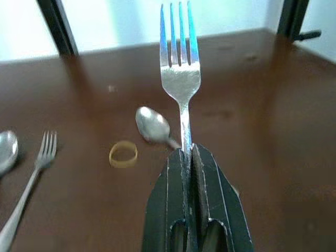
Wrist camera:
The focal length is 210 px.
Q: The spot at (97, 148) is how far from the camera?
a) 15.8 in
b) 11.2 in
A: b
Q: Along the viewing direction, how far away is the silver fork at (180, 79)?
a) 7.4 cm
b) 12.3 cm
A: b
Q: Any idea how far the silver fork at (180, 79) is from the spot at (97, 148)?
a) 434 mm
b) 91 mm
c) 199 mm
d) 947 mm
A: c
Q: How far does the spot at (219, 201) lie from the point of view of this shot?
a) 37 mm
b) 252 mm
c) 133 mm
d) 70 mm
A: d
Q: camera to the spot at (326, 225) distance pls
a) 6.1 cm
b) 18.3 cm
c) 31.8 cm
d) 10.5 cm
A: b
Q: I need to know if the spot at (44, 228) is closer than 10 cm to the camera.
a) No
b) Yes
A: a
